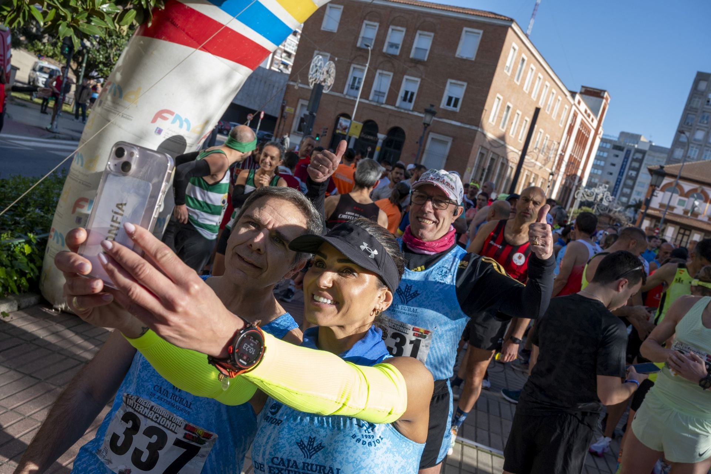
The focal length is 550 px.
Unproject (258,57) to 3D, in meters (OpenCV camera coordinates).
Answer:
(-0.79, -1.46, 4.46)

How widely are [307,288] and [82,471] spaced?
36.9 inches

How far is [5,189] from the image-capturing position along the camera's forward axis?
558 cm

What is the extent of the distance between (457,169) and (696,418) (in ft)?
114

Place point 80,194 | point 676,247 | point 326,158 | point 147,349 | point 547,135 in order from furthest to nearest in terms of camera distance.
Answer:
1. point 547,135
2. point 676,247
3. point 80,194
4. point 326,158
5. point 147,349

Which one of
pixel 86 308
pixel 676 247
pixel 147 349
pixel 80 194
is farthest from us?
pixel 676 247

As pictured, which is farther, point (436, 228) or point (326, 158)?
point (326, 158)

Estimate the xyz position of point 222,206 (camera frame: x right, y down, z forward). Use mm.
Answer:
(-1312, -300, 5414)

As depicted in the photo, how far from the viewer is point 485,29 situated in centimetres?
3503

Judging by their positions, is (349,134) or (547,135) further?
(547,135)

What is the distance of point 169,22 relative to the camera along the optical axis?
13.5 feet

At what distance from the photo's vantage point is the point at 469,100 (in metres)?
35.8

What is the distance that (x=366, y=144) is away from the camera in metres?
39.3

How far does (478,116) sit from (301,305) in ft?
99.5

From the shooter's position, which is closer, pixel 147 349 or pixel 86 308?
pixel 86 308

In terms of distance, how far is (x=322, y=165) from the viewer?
143 inches

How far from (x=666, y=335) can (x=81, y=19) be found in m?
4.27

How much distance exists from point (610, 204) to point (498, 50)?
31133 mm

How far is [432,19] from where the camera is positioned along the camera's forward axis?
36469 mm

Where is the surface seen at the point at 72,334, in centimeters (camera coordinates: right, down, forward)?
(-238, 82, 462)

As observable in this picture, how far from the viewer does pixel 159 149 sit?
455 cm

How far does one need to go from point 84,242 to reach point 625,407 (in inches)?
245

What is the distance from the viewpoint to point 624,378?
3.30 meters
